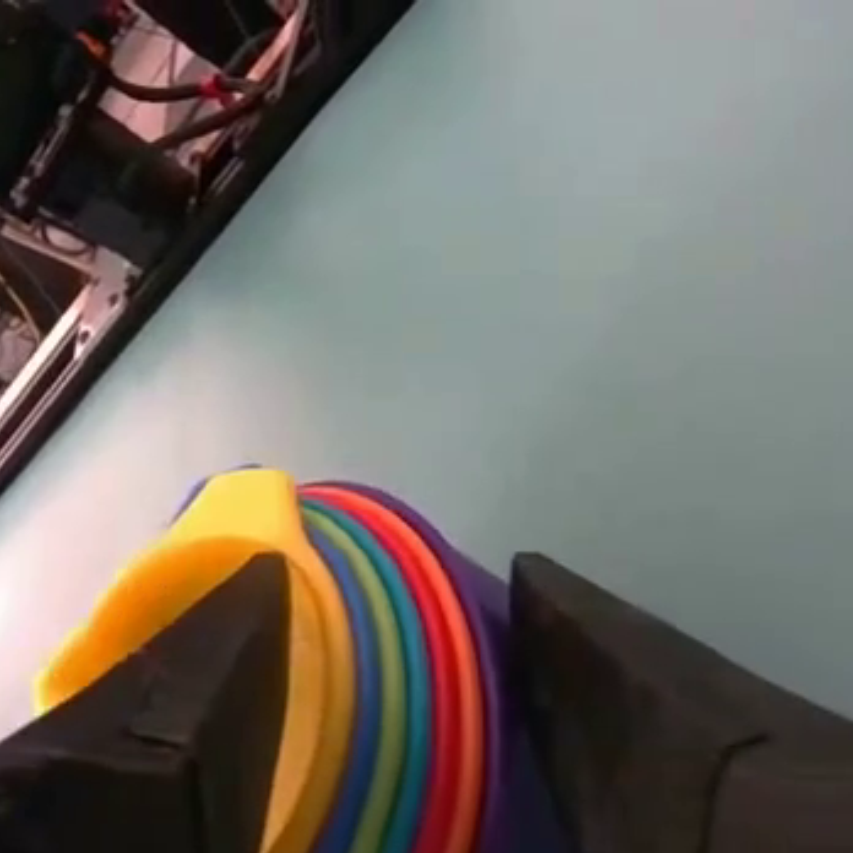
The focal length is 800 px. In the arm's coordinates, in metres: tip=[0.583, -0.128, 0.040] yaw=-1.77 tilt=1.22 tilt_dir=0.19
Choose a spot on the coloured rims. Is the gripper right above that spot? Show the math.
Coloured rims: pixel (383, 675)
Going straight down, the gripper lands at: (403, 586)
Gap right in the picture ≈ 0.002 m
Gap up in the picture ≈ -0.016 m
Picture right, in the arm's axes = (cos(yaw), sin(yaw)) = (cos(-1.77), sin(-1.77)) = (-0.198, -0.980)
Picture up, in the arm's axes = (-sin(yaw), cos(yaw)) = (0.980, -0.198)
Move = gap right · picture right + gap up · picture up = 0.002 · (-0.198, -0.980) + (-0.016) · (0.980, -0.198) = (-0.016, 0.001) m
Target = tip + move = (0.583, -0.128) + (-0.016, 0.001) = (0.567, -0.127) m
Distance to move = √((-0.016)² + 0.001²) = 0.016 m
Lined up (within 0.02 m)? 0.016 < 0.02, so yes
